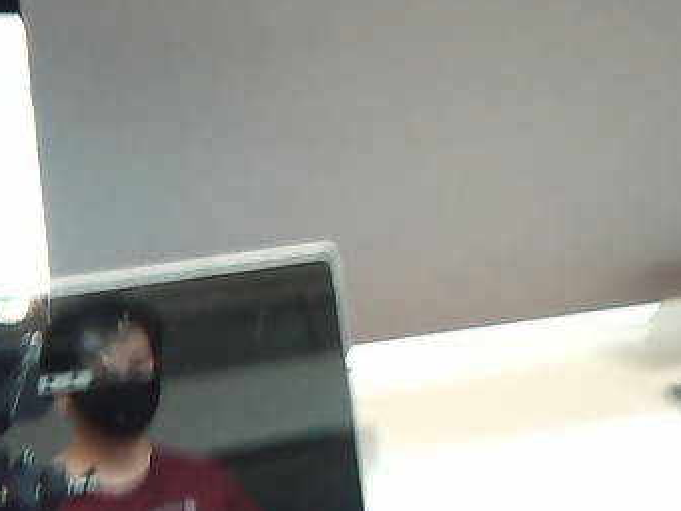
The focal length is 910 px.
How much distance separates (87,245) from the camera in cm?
53.8

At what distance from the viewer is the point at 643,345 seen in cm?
72.8

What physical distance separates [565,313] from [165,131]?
0.351 meters

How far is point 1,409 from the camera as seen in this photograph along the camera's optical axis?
1.237 feet

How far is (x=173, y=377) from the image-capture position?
0.402 metres

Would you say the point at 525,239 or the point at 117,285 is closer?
the point at 117,285

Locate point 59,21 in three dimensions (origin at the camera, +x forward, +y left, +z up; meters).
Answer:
(0.462, 0.140, 0.117)

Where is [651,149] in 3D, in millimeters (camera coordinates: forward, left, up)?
(627, -219, 75)

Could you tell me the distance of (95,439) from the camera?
0.391 metres

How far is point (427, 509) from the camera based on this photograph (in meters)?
0.564

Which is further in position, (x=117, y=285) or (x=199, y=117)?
(x=199, y=117)

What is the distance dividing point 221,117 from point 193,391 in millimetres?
177

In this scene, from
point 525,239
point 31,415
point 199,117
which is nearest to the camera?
point 31,415

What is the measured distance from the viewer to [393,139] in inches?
21.99

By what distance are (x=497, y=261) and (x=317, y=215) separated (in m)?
0.148

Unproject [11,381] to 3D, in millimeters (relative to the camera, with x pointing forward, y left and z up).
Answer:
(378, 133, -51)

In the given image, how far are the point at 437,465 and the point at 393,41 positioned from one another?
274 mm

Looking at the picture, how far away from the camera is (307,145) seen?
54.3 cm

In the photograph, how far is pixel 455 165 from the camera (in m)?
0.584

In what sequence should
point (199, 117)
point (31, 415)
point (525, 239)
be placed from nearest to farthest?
point (31, 415) → point (199, 117) → point (525, 239)

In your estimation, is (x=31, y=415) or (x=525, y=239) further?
(x=525, y=239)

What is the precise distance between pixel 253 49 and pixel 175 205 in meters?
0.106

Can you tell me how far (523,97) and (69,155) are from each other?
0.904ft
